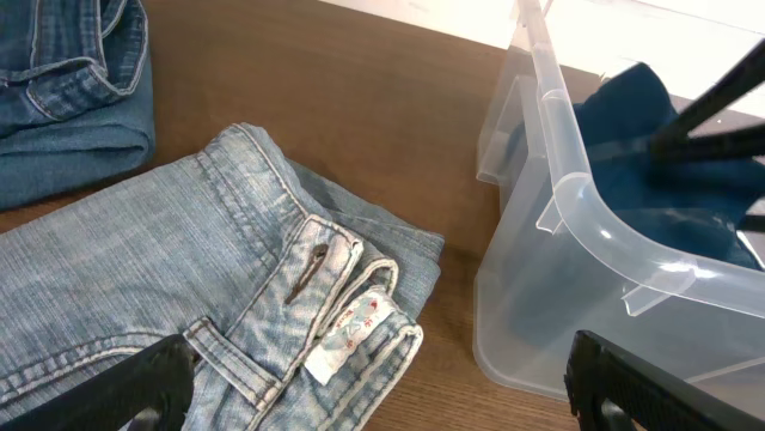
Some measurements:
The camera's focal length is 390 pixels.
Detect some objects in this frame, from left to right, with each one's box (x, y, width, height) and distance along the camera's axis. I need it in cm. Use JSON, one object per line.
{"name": "light blue denim jeans", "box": [0, 125, 442, 305], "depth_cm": 19.9}
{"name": "clear plastic bin", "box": [473, 0, 292, 418], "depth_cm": 15.2}

